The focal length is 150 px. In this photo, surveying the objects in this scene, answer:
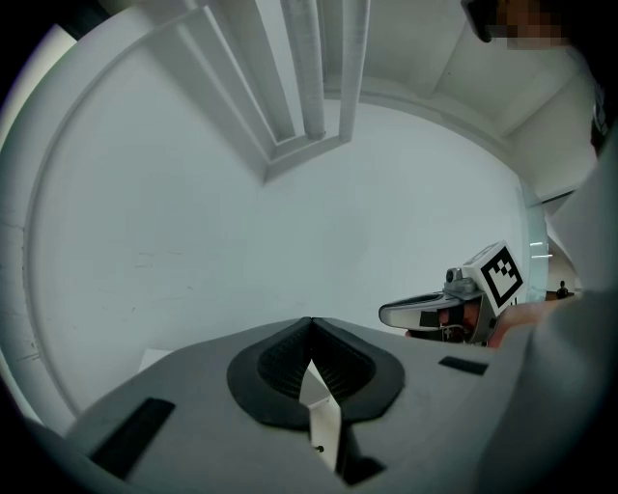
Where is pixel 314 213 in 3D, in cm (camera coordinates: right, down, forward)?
(2.5, -19.3, 84.8)

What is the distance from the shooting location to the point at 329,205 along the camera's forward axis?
0.841m

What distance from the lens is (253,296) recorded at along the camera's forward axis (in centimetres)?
84.3

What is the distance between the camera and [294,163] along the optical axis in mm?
905

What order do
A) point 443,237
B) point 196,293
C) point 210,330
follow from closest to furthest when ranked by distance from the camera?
point 196,293 < point 210,330 < point 443,237

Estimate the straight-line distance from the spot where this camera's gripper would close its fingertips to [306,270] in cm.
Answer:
71.4

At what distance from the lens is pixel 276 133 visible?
88.6 centimetres

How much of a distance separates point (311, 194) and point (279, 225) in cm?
27.2

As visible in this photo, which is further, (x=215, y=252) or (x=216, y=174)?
(x=215, y=252)

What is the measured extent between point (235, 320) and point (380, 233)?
41.05 inches

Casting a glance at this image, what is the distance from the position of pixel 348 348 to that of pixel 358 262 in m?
0.764

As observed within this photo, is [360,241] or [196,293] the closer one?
[196,293]

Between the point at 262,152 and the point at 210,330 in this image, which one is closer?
the point at 210,330

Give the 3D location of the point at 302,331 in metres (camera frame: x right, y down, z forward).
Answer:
(-0.005, 0.056, 0.087)

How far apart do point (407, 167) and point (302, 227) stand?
817 millimetres

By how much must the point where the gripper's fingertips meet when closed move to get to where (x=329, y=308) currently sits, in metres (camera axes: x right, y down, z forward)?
(0.103, 0.297, 0.668)

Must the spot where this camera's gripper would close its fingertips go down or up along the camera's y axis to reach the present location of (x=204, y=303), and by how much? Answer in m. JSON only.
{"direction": "down", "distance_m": 0.210}

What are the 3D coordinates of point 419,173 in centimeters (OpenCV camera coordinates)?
(73.7, -49.4, 78.5)

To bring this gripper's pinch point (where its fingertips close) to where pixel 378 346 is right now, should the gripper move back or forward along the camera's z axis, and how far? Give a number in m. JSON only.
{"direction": "back", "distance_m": 0.051}

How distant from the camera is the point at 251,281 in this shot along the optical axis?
85.4 centimetres

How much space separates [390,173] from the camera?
2.663 ft

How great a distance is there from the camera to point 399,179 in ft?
2.624

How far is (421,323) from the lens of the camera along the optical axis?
143 millimetres

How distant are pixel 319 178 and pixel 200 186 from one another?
0.662 m

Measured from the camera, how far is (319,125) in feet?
2.630

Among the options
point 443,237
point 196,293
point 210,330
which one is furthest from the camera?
point 443,237

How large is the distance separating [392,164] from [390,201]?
0.277 m
